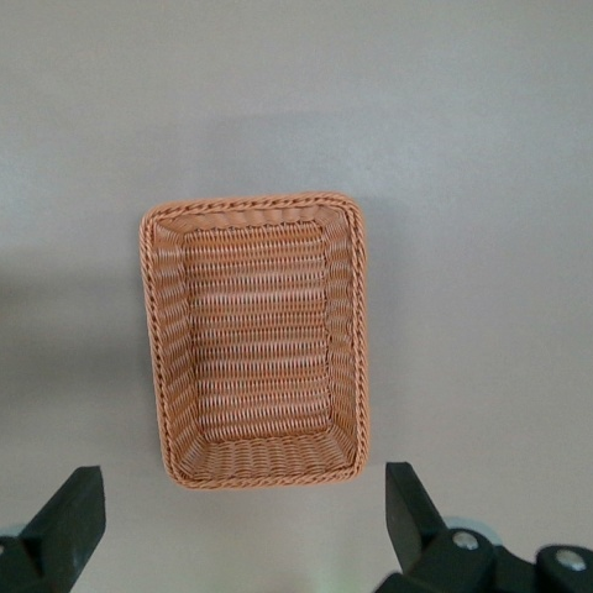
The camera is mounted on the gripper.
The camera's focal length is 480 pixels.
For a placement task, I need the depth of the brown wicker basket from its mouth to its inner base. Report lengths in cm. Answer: 6
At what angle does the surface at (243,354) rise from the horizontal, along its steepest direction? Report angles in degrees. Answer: 1
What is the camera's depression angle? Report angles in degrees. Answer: 80
